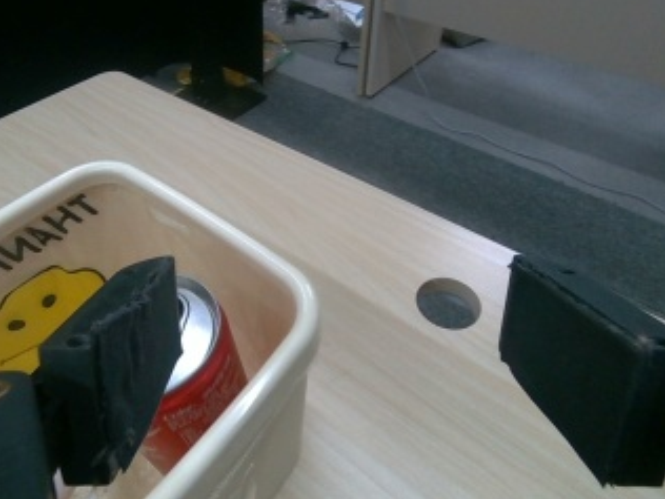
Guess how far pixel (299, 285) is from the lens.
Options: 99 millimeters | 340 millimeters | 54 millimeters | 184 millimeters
184 millimeters
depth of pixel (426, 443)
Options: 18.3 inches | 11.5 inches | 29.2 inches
11.5 inches
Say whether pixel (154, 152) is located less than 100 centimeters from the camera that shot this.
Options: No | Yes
Yes
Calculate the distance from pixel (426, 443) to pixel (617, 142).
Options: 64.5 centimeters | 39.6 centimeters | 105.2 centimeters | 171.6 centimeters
171.6 centimeters
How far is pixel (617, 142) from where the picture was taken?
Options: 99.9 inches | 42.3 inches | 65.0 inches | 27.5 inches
65.0 inches
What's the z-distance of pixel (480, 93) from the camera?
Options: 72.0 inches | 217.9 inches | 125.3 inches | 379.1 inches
72.0 inches
